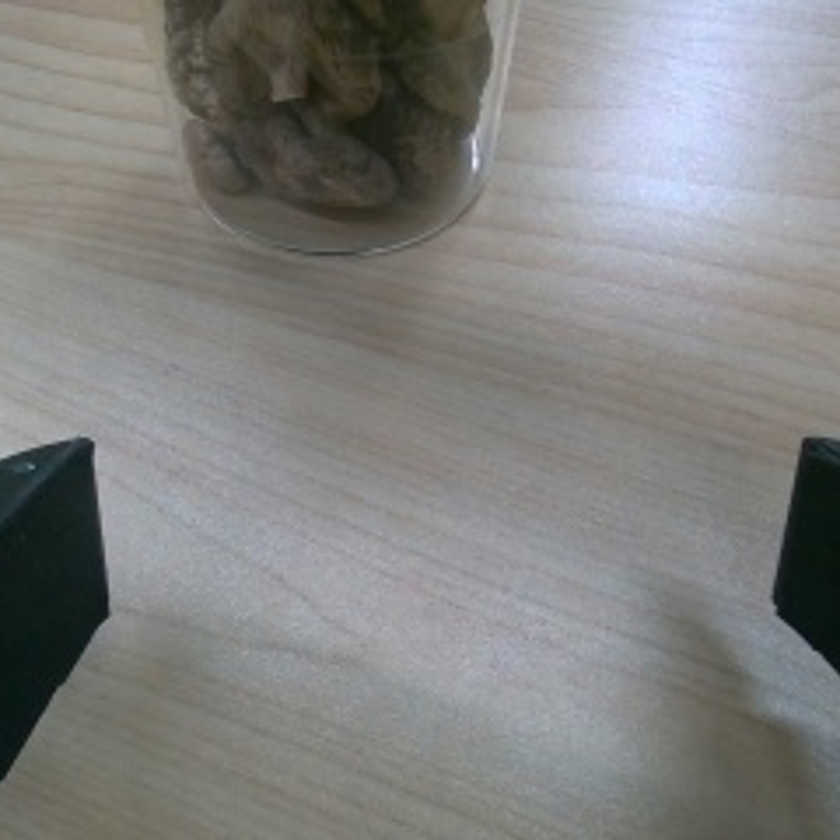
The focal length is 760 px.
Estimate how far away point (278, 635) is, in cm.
10.7
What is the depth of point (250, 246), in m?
0.146
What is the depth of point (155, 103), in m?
0.168
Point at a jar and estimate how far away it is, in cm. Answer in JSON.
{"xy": [334, 96], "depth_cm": 11.8}
